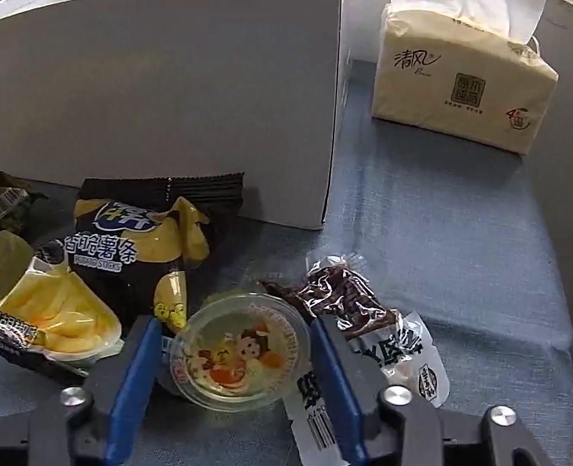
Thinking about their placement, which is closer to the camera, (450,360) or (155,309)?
(155,309)

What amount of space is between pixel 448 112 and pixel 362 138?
2.80 inches

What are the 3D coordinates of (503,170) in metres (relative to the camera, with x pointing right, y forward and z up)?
(0.162, 0.237, 0.045)

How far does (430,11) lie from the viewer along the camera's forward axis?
0.226m

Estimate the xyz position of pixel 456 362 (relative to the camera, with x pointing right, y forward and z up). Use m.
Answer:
(0.076, 0.143, -0.056)

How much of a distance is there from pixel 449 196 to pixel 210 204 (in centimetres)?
14.7

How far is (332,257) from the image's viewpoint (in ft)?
0.557

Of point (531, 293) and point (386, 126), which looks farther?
point (386, 126)

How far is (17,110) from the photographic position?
6.56 inches

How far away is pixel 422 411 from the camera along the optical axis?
7.3cm

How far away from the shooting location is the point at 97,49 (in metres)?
0.132

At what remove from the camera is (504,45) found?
0.208m

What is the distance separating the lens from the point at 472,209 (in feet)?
0.681

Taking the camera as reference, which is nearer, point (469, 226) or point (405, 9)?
point (469, 226)

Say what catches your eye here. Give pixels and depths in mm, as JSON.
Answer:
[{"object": "blue tabletop", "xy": [449, 236], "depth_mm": 192}, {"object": "small yellow-stick pack", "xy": [52, 320], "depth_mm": 122}, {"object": "round jelly cup", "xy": [242, 359], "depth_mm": 118}, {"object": "white box", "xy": [148, 85], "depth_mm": 143}, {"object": "black chip bag", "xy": [142, 248], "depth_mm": 132}]

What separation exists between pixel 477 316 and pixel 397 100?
165 mm

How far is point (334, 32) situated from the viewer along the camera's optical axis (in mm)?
115

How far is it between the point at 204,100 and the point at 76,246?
0.081 meters
